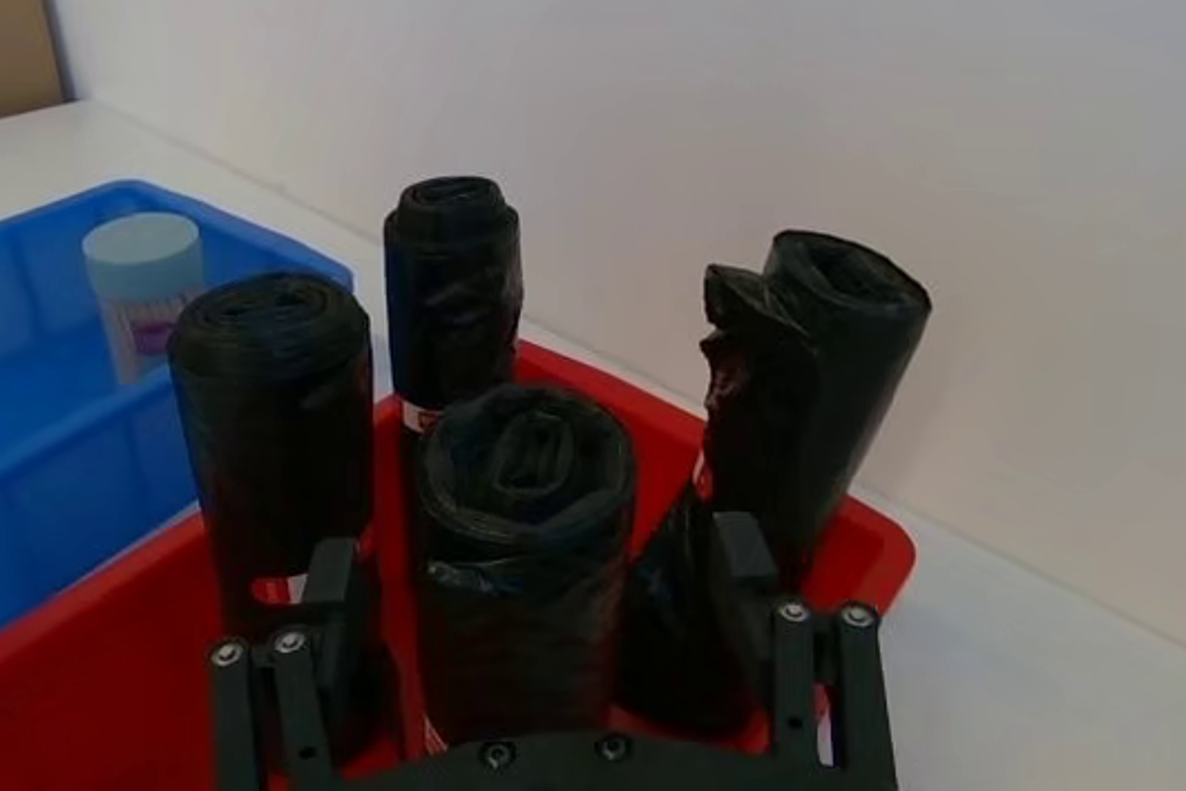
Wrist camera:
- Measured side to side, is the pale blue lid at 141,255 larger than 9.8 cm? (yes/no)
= No.
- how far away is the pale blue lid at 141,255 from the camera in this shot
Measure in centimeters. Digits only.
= 38.3
